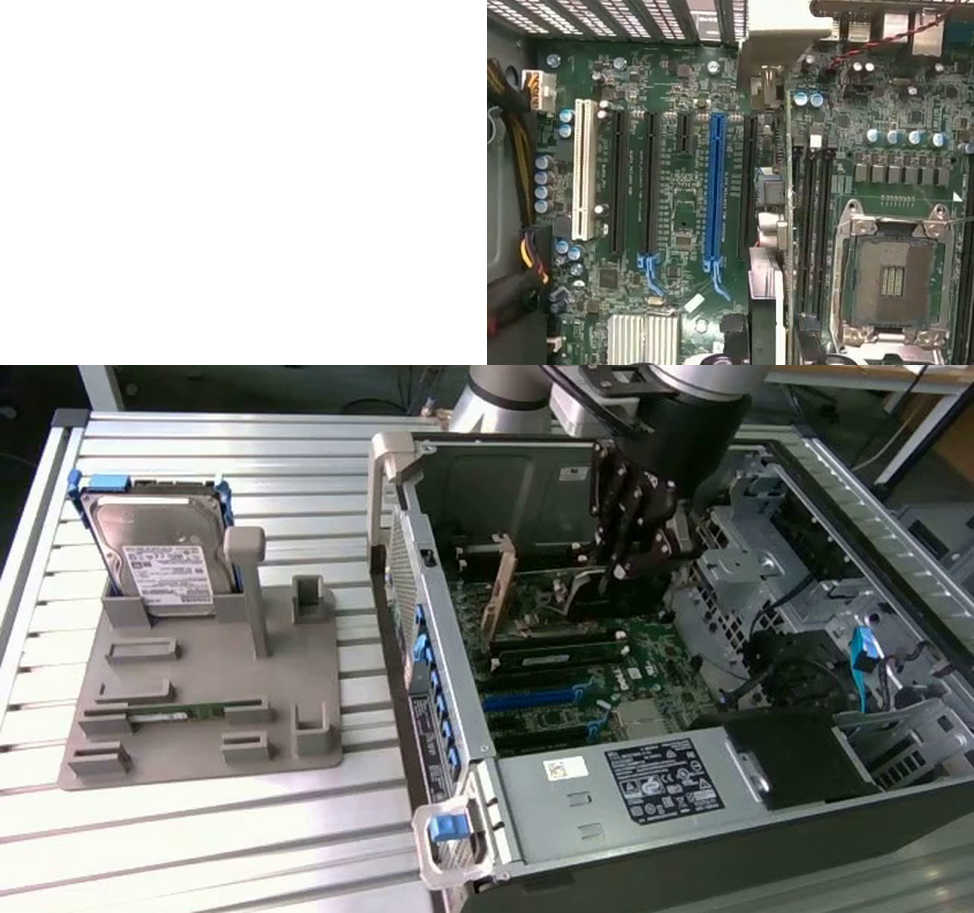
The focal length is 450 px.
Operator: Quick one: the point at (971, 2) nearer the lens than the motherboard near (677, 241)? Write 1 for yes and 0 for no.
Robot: 1
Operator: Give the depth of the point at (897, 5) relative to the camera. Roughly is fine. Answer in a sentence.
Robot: The camera is separated from the point at (897, 5) by 25cm.
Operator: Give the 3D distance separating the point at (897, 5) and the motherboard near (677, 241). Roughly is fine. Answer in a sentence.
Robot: A string stretched from the point at (897, 5) to the motherboard near (677, 241) would measure 19cm.
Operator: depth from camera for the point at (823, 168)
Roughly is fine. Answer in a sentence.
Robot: Looking through the camera, the point at (823, 168) is about 28cm away.
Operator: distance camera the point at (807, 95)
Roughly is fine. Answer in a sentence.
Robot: The camera sees the point at (807, 95) at a depth of 28cm.
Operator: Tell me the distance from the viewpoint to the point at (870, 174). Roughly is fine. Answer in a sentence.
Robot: Along the camera's viewing axis, the point at (870, 174) is 28cm out.
